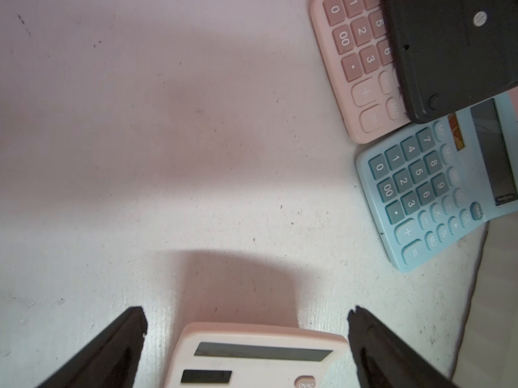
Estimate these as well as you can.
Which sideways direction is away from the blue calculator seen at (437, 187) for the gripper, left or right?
left

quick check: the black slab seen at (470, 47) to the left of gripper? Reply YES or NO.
NO

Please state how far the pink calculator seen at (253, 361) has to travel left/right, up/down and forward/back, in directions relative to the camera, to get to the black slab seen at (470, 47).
0.168 meters right; 0.219 meters up; 0.012 meters forward

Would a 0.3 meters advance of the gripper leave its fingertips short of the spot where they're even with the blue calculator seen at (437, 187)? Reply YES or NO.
NO

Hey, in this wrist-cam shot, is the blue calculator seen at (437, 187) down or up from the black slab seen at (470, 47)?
down

